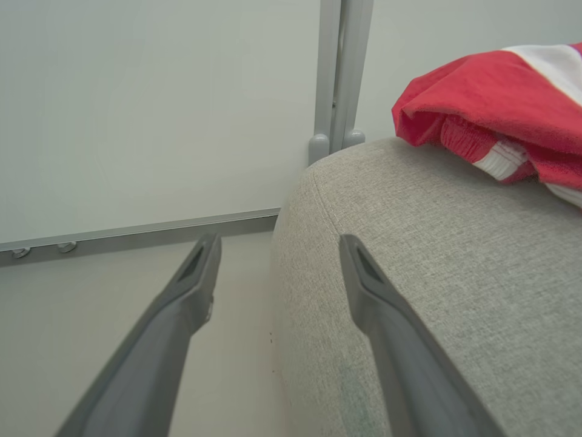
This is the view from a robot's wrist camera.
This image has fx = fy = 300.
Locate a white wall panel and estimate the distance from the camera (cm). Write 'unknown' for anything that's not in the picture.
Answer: (93,110), 43 centimeters
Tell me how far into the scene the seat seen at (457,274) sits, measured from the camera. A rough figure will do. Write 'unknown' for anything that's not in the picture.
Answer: 16 centimeters
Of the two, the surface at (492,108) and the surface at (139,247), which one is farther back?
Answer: the surface at (139,247)
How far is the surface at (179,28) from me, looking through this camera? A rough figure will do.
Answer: 39 centimeters
